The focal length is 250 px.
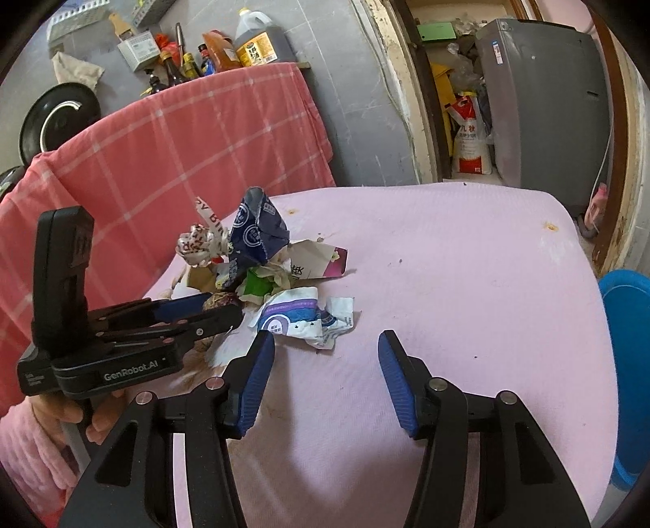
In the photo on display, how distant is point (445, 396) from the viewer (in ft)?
0.214

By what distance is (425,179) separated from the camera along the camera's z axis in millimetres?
623

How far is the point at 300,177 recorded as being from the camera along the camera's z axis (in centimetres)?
53.2

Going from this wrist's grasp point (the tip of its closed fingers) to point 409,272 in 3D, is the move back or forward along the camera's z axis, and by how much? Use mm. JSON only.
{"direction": "forward", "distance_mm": 27}

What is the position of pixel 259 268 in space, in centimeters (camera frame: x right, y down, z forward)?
(-4.0, -0.1, 15.3)

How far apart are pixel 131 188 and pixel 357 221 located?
0.293m

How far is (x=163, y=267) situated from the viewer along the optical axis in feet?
1.066

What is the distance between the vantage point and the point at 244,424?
0.217 feet

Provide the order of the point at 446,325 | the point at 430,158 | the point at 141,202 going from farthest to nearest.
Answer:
the point at 430,158, the point at 141,202, the point at 446,325

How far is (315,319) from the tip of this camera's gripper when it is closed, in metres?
0.013

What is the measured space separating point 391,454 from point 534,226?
0.609 ft

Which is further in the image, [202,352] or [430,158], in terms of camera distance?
[430,158]

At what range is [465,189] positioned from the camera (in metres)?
0.214

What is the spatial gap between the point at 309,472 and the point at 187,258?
0.183 metres

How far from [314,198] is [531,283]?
25.6cm

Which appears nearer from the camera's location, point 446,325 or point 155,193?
point 446,325

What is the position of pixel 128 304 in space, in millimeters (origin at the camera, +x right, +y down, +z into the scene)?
(-176, 30, 175)

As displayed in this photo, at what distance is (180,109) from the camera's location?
0.269 metres

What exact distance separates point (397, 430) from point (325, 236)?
0.184 m

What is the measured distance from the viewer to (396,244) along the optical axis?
18.4 cm

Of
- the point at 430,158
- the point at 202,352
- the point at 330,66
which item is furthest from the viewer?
the point at 430,158

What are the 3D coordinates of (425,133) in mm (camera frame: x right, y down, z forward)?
(270, -360, 544)

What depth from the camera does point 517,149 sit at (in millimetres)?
679

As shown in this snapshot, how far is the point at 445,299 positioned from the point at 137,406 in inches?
5.95

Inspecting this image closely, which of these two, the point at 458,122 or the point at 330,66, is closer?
the point at 330,66

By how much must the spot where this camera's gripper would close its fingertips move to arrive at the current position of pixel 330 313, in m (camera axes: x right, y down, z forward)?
(0.004, -0.011, 0.018)

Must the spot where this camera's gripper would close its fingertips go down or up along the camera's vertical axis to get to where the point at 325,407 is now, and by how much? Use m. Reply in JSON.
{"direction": "down", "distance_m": 0.026}
